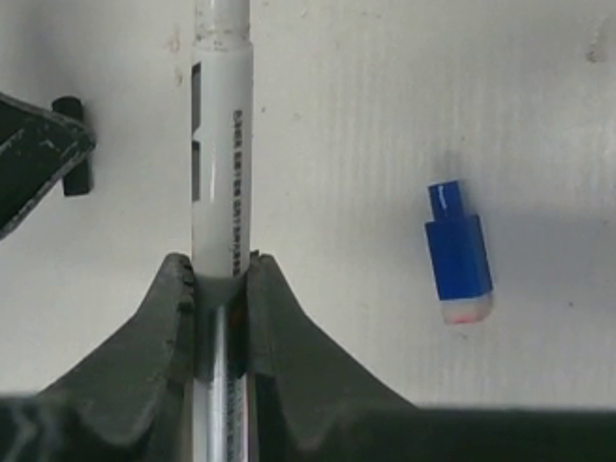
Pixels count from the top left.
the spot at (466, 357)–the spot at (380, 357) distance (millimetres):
29
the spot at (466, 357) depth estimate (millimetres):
225
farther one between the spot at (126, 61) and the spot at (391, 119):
spot at (126, 61)
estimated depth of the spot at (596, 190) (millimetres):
200
